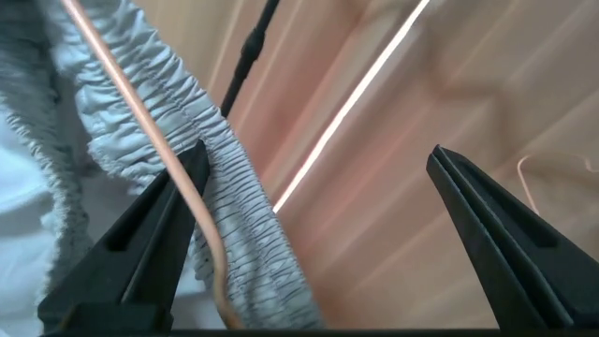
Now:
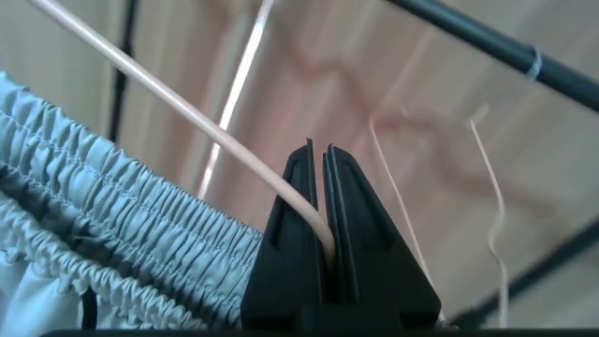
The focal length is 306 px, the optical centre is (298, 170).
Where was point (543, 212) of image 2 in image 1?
out of view
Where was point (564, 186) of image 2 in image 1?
out of view
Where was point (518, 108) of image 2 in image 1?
out of view
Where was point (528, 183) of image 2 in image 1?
out of view
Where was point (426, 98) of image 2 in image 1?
out of view
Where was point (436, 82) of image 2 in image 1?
out of view
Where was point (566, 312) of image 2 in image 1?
out of view
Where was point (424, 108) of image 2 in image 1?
out of view
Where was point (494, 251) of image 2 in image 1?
out of view
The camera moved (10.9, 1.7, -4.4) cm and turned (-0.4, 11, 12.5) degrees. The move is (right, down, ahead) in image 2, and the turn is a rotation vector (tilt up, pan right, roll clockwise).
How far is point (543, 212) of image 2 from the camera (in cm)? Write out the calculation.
Same point in image 1: out of view, so can't triangulate
Estimated depth ~ 50.7 cm
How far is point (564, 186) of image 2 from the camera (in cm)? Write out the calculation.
Same point in image 1: out of view, so can't triangulate
Estimated depth ~ 47.7 cm
